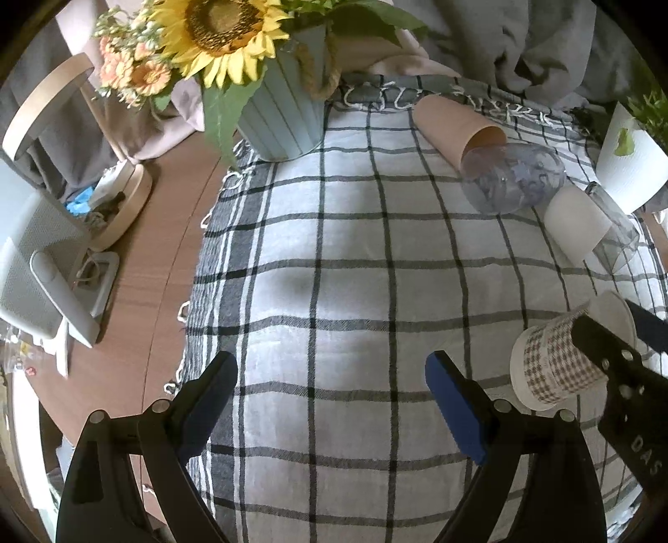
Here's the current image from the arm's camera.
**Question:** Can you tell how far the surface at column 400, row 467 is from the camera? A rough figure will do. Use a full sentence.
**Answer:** The surface at column 400, row 467 appears at a camera distance of 15 centimeters.

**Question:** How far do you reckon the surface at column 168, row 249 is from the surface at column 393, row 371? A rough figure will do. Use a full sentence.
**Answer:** The surface at column 168, row 249 and the surface at column 393, row 371 sit about 28 centimeters from each other.

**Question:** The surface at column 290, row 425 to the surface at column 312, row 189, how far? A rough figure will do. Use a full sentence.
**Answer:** In the real scene, the surface at column 290, row 425 and the surface at column 312, row 189 are separated by 23 centimeters, point to point.

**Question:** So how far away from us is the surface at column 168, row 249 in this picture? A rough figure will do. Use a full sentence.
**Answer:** The estimated depth of the surface at column 168, row 249 from the camera is 27 centimeters.

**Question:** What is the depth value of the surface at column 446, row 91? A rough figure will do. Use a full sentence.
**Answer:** The surface at column 446, row 91 sits 28 centimeters from the camera.

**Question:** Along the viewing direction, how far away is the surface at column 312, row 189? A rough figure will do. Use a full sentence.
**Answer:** Seen from the camera, the surface at column 312, row 189 lies at a depth of 26 centimeters.

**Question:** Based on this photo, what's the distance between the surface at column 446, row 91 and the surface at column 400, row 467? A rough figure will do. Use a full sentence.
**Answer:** The Euclidean distance from the surface at column 446, row 91 to the surface at column 400, row 467 measures 47 centimeters.

